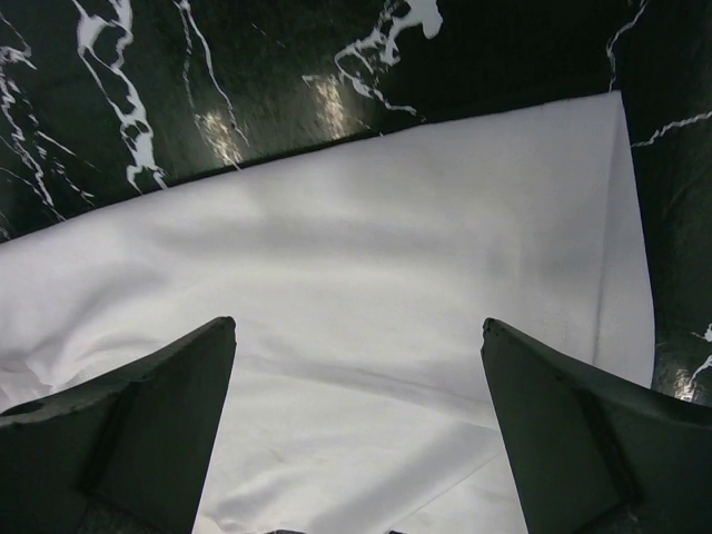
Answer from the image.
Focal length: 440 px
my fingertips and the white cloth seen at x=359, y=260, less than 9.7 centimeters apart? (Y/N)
Y.
